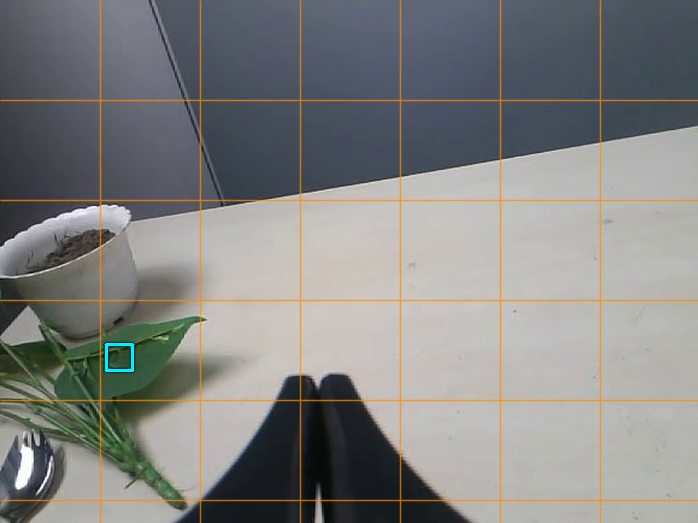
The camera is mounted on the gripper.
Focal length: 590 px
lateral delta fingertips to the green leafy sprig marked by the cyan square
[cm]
15 left

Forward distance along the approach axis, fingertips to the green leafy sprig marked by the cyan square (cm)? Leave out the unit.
30

